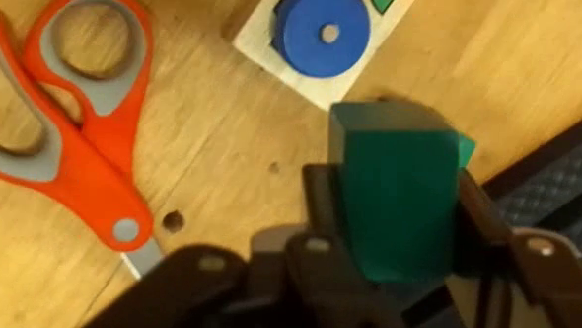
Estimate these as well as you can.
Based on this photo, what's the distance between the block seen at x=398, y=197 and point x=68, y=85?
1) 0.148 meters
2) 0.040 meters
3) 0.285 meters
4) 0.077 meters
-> 1
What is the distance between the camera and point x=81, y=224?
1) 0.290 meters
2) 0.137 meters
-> 1
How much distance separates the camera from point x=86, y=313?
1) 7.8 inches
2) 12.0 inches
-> 2
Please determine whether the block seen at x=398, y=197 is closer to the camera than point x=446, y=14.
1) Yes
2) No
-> 1
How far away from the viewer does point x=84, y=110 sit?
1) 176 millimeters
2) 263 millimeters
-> 2
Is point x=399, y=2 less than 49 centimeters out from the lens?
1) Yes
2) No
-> 1
